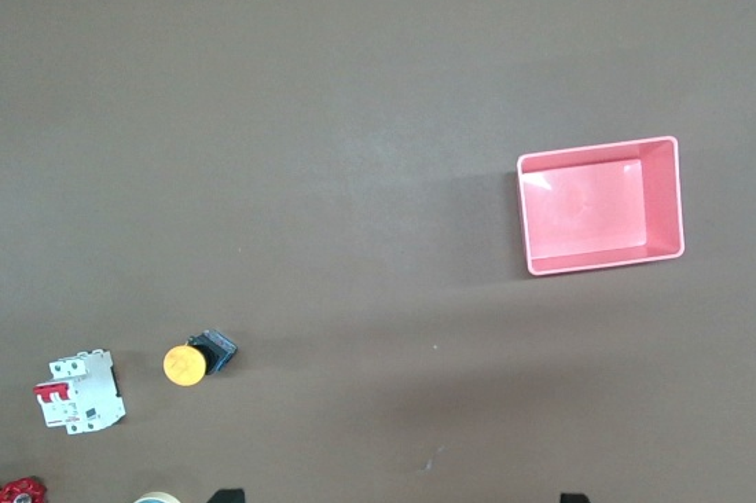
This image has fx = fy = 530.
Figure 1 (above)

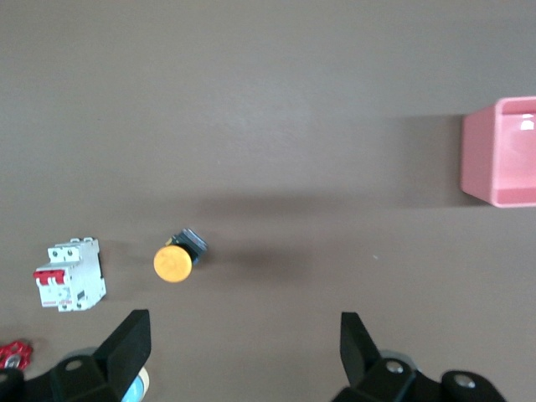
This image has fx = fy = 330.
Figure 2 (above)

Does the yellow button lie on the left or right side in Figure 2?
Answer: Left.
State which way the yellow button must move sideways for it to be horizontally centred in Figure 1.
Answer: Right.
